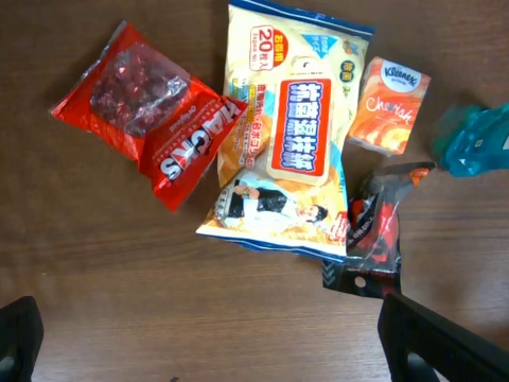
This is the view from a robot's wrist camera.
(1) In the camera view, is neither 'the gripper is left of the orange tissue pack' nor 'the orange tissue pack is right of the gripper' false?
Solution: yes
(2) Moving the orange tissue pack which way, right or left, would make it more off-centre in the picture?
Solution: right
